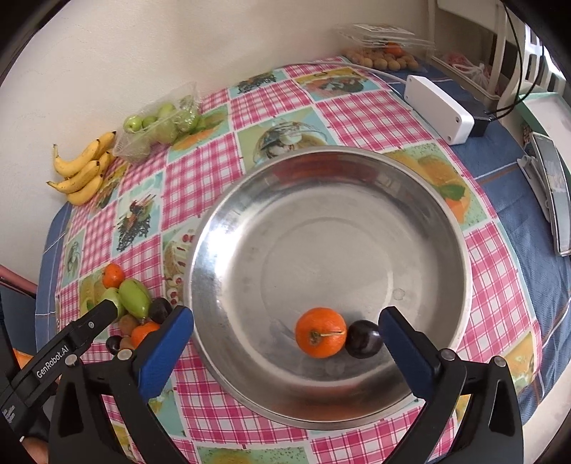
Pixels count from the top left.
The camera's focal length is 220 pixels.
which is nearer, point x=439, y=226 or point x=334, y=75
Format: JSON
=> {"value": "point x=439, y=226"}
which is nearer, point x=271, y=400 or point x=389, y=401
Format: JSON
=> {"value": "point x=389, y=401"}
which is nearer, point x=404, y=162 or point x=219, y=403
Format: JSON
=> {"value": "point x=219, y=403"}
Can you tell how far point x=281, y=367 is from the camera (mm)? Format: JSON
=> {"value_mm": 160}
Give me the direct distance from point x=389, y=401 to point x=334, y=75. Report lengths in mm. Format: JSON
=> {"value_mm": 454}
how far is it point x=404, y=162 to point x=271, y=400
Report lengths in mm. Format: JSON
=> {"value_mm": 260}
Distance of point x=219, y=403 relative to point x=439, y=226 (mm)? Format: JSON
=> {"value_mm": 248}
